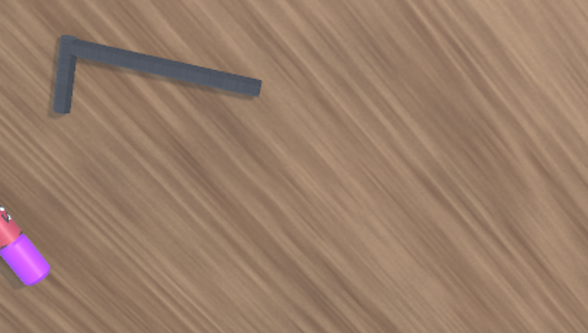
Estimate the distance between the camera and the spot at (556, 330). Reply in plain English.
I'd estimate 217 mm.
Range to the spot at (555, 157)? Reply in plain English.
It's about 200 mm away.
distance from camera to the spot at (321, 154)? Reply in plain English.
Roughly 201 mm from the viewpoint.
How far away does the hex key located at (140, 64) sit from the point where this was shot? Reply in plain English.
About 190 mm from the camera.
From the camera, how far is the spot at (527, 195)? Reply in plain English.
Roughly 204 mm.
